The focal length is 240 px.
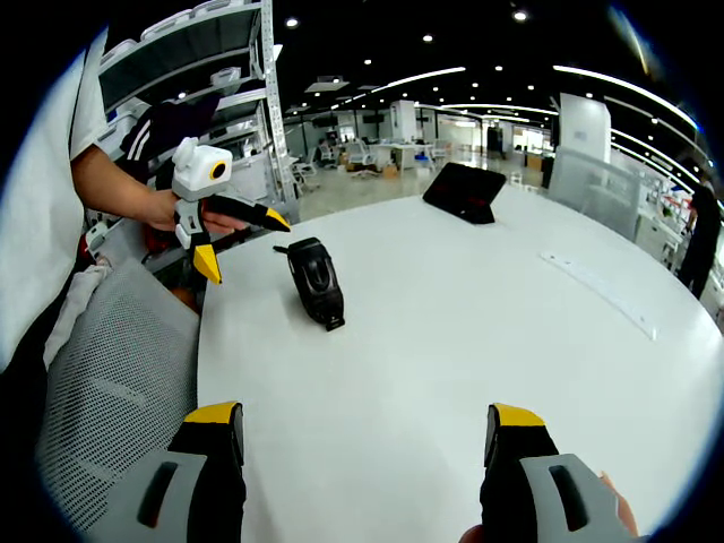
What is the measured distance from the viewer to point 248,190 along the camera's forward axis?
102.1 cm

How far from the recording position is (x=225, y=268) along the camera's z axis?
439 mm

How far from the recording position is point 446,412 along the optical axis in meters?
0.18

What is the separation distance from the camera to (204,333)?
286mm

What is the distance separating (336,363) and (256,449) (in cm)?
12.2

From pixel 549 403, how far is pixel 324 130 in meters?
6.29

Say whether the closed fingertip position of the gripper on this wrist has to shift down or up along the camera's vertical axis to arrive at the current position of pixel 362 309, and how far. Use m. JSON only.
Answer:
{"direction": "up", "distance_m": 0.035}

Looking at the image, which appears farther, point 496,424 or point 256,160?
point 256,160

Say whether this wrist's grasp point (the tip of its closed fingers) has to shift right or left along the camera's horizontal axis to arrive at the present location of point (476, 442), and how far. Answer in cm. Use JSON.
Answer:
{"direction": "right", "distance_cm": 9.0}

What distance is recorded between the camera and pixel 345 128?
16.281ft

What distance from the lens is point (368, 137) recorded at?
4988 mm

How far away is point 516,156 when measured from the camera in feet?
13.97

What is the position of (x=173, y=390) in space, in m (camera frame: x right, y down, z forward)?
(-0.229, 0.122, 0.198)

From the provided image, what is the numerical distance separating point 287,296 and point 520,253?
16.94 inches

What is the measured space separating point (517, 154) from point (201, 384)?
6.44 metres

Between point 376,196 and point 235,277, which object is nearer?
point 235,277

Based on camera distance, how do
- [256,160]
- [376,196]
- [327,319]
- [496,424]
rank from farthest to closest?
[376,196]
[256,160]
[327,319]
[496,424]

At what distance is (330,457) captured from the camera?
0.16m

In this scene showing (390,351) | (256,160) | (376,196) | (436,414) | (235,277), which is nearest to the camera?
(436,414)

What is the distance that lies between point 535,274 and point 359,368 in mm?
335

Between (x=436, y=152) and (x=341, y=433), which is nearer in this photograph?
(x=341, y=433)

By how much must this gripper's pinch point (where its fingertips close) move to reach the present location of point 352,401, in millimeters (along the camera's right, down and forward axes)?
(-16, 42, 78)

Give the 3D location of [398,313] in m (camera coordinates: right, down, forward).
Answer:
(0.041, 0.032, 0.294)

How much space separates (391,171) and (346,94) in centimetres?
268.3

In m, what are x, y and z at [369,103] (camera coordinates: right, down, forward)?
(0.099, -4.678, 4.735)

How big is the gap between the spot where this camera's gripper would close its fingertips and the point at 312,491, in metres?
0.11

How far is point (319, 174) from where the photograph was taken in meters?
4.40
